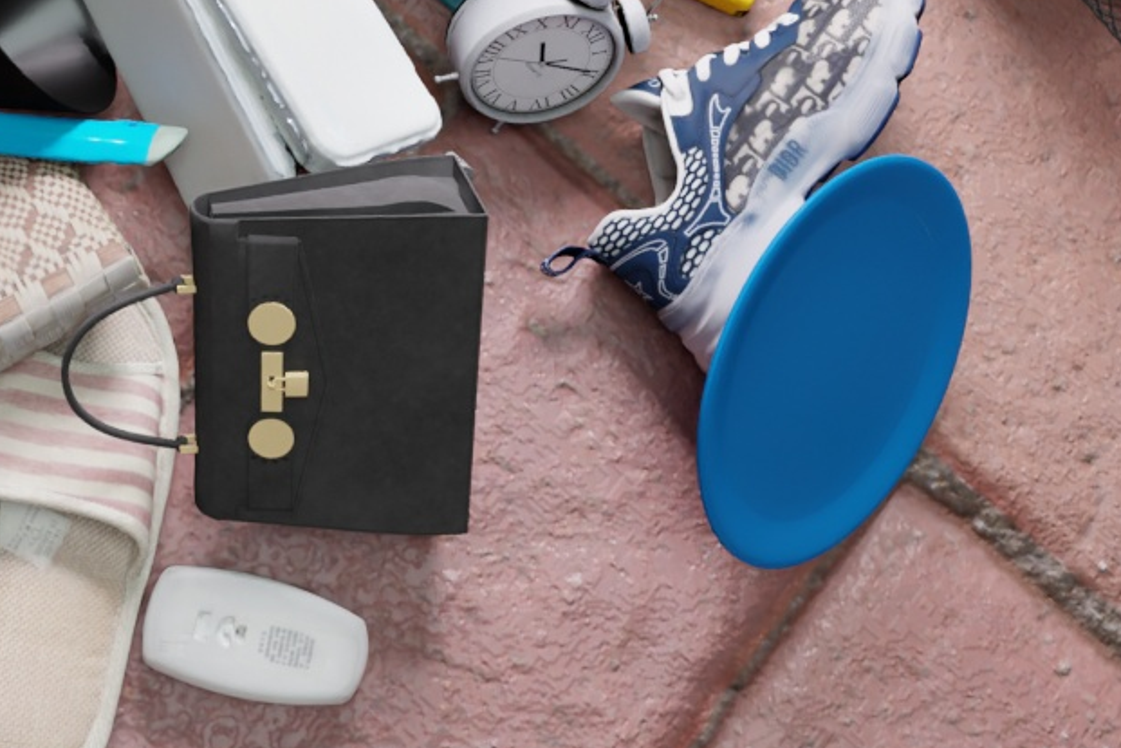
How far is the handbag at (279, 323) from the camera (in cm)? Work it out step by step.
Edge pixels: (64, 379), (478, 376)
Physical span across the view ≈ 20.2 cm
Span in pixels = √((478 − 64)² + (379 − 376)²) = 414 px
Focal length ≈ 1660 px
Depth = focal length × physical span ÷ span in pixels = 1660 × 20.2 ÷ 414 = 81.0 cm
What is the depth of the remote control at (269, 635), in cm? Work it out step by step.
Edge pixels: (144, 612), (366, 668)
Physical span across the view ≈ 11.6 cm
Span in pixels = √((366 − 144)² + (668 − 612)²) = 229 px
Depth = focal length × physical span ÷ span in pixels = 1660 × 11.6 ÷ 229 = 84.1 cm
